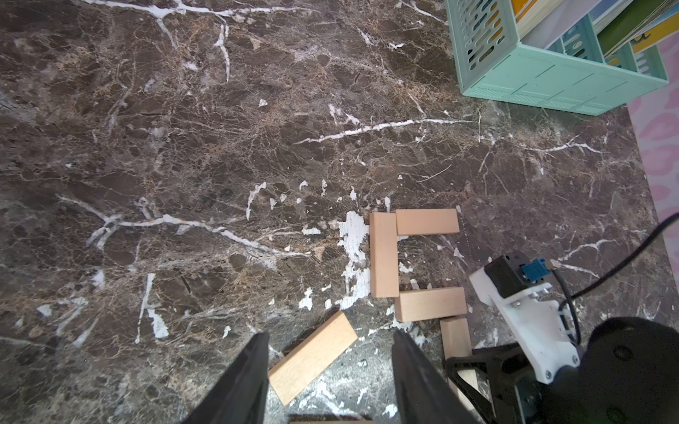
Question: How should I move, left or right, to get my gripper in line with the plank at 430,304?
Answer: Right

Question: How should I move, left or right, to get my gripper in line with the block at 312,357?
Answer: Left

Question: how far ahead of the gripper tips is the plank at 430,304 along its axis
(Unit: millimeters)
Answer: ~135 mm

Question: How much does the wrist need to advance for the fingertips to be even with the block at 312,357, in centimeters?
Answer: ~8.3 cm

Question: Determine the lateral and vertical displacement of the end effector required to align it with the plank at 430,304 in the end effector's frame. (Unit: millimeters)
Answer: 112 mm right; 122 mm down

